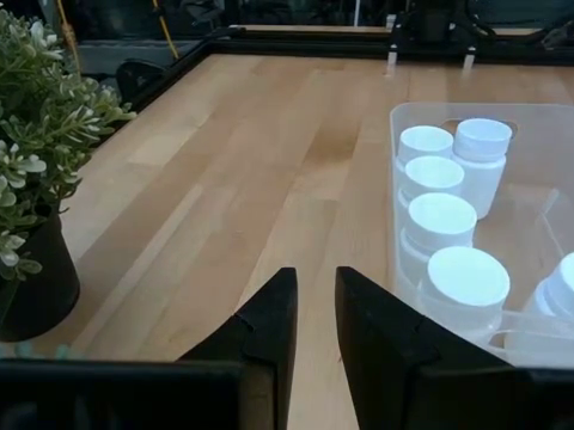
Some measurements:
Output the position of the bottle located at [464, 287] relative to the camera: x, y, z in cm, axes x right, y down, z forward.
[9.0, 3.1, 17.7]

